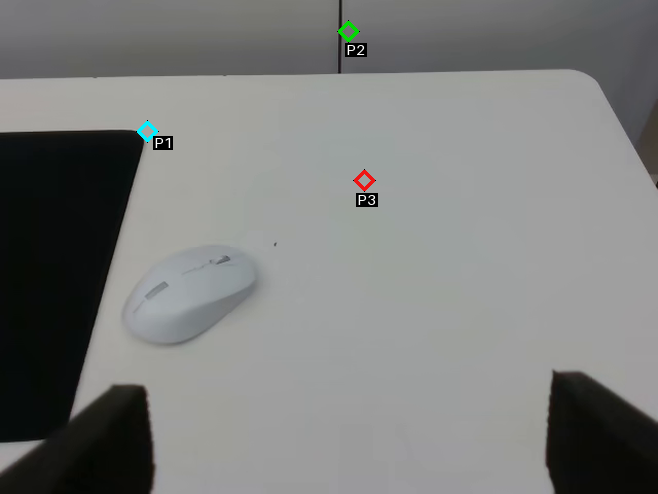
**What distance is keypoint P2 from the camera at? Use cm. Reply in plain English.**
The camera sees keypoint P2 at a depth of 70.7 cm.

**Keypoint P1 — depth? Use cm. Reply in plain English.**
From the viewpoint of this photo, keypoint P1 is 58.9 cm away.

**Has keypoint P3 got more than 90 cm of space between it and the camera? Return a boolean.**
False

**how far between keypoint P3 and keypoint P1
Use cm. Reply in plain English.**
The direct distance between keypoint P3 and keypoint P1 works out to 21.1 cm.

